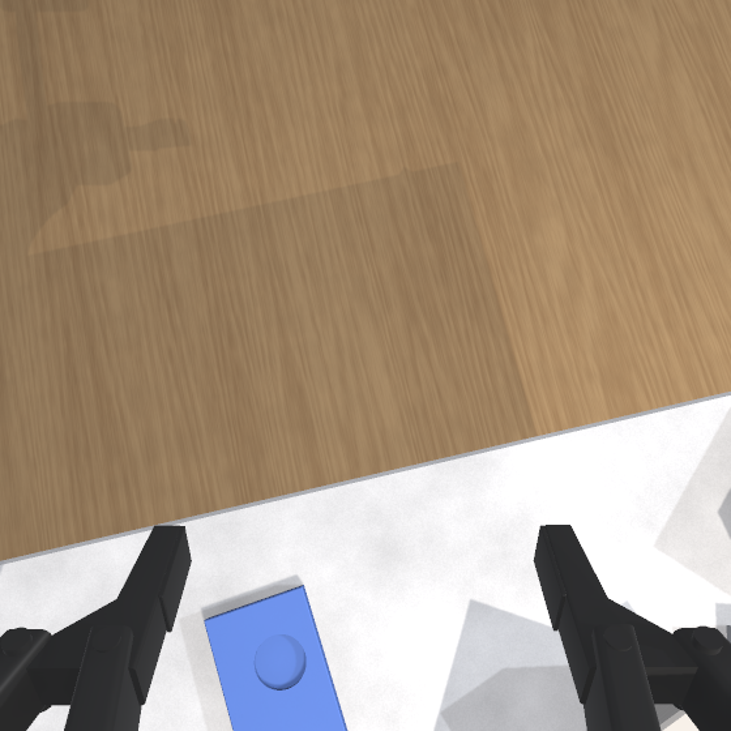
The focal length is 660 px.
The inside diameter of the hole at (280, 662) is 23 millimeters.
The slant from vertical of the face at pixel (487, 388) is 90 deg.
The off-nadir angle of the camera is 13 deg.
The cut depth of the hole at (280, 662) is 3 millimeters.
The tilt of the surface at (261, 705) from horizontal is 0 deg.
